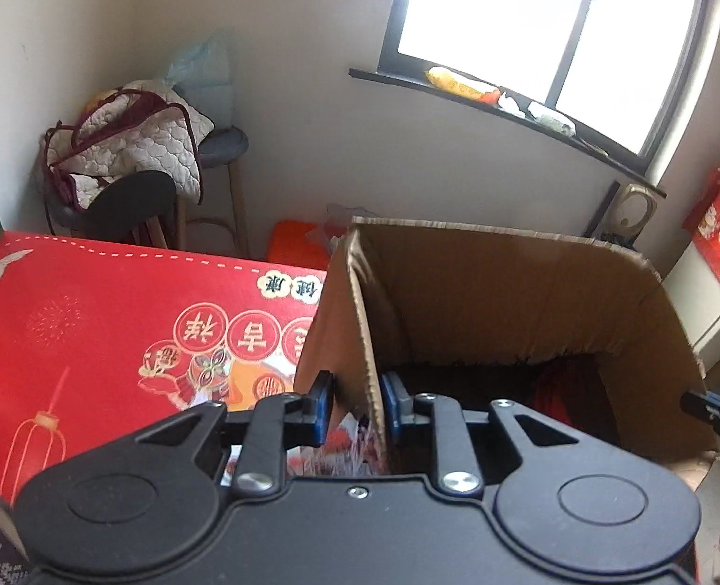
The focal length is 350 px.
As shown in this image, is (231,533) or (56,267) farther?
(56,267)

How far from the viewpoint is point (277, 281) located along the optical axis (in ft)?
1.71

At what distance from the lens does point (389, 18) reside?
34.63 inches

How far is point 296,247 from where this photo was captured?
1.25 m

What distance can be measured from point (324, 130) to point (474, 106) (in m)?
0.53

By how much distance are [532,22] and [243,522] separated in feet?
4.97

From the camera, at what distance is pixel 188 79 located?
2.561 ft

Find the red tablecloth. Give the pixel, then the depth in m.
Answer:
[98, 318], 0.382 m

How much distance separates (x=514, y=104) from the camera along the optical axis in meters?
1.07

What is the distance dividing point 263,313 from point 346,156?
0.88 meters

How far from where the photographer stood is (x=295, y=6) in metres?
0.82

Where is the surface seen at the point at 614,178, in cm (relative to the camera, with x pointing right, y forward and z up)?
(114.8, 121.9, 51.6)

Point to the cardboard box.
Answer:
[498, 295]

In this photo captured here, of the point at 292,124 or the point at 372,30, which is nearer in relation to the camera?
the point at 372,30

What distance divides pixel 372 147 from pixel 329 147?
0.484 ft

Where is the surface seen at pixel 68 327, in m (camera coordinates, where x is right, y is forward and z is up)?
(-0.398, 0.357, -0.047)

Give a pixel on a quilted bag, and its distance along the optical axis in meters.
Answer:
(126, 130), 0.646 meters

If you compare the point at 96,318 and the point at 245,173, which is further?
the point at 245,173

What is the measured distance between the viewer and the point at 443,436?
8.0 centimetres

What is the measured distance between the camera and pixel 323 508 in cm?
5.4
